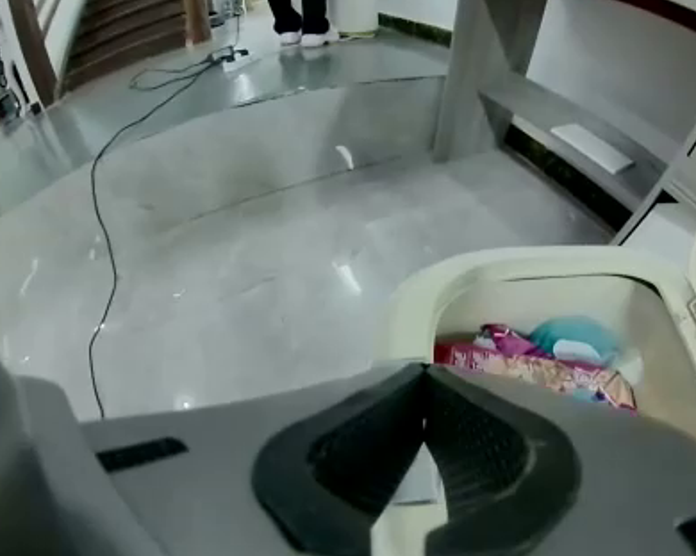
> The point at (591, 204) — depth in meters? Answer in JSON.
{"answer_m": 0.67}
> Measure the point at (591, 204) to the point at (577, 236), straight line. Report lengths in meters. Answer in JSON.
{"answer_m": 0.20}
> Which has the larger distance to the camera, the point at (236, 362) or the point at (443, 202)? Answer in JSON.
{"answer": "point at (443, 202)"}
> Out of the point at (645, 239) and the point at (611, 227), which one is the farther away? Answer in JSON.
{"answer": "point at (611, 227)"}
